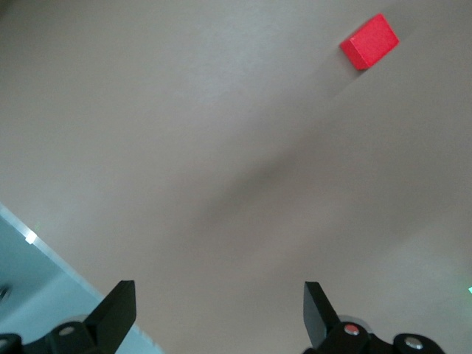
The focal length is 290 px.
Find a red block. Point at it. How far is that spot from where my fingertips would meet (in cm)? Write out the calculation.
Where the fingertips would meet: at (220, 288), depth: about 16.4 cm
Red block: at (374, 40), depth: about 38.0 cm
Ahead = object depth - fingertip depth = 38.0 - 16.4 = 21.6 cm
Right of the fingertips: about 19.3 cm
Down from the fingertips: about -25.0 cm
Total distance = sqrt(ahead^2 + right^2 + down^2) = sqrt(21.6^2 + 19.3^2 + (-25.0)^2) = 38.3 cm
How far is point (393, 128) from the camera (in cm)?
45.8
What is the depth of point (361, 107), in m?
0.450
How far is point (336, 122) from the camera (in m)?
0.458
